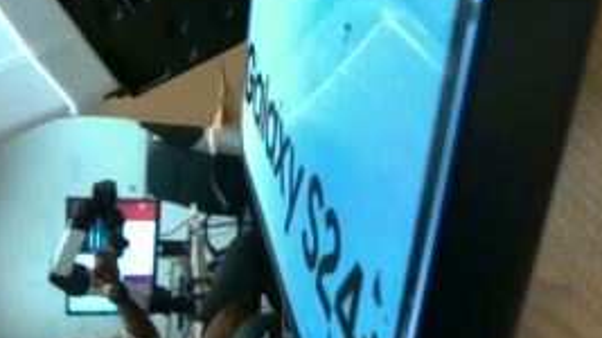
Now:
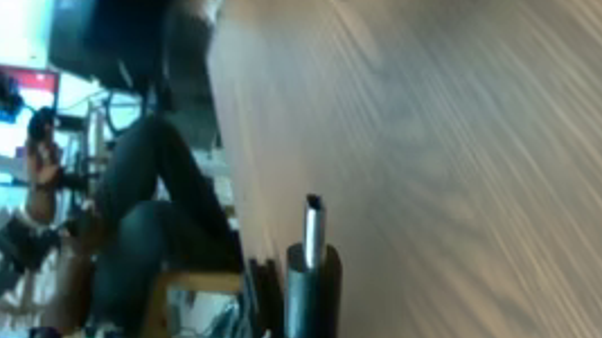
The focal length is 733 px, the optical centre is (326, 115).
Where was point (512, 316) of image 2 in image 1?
out of view
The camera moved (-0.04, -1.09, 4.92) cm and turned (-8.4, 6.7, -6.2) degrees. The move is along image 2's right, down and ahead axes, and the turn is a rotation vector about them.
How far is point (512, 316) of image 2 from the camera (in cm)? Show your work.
In image 1: out of view, so can't triangulate
Depth by eye: about 26.7 cm
